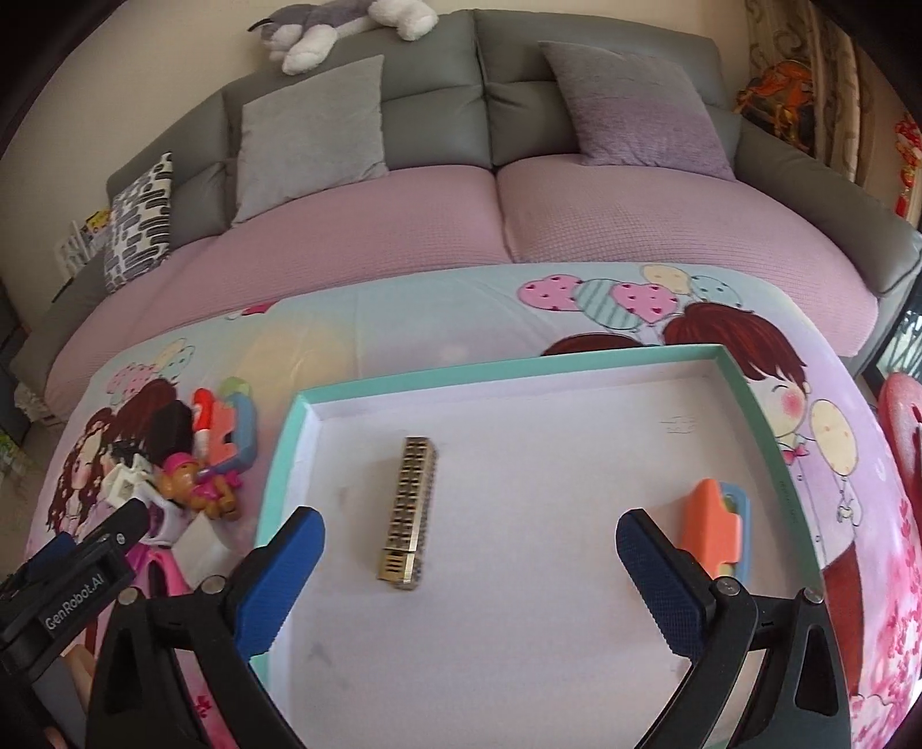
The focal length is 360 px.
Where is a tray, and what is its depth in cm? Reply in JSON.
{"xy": [526, 638], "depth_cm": 14.1}
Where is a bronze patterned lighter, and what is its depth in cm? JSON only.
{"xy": [401, 558], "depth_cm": 15.4}
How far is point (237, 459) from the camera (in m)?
0.214
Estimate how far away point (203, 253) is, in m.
0.592
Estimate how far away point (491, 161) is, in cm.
73.9
